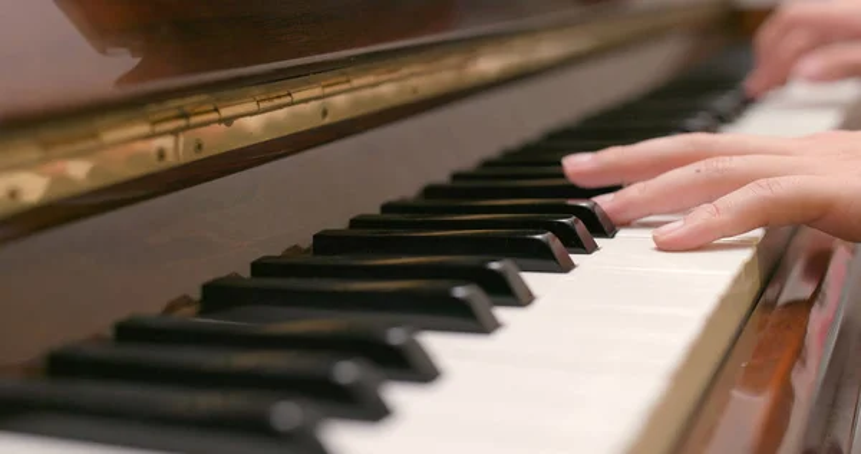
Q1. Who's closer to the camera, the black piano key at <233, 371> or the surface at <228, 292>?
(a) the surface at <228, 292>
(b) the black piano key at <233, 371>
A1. b

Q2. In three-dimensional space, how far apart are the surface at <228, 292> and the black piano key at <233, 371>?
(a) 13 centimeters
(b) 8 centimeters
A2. b

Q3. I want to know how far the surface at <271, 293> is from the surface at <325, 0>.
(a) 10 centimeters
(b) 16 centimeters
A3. b

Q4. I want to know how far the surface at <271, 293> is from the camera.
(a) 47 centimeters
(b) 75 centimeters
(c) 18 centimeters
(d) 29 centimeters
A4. a

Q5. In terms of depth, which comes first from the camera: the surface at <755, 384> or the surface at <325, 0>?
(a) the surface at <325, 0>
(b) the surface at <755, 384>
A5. b

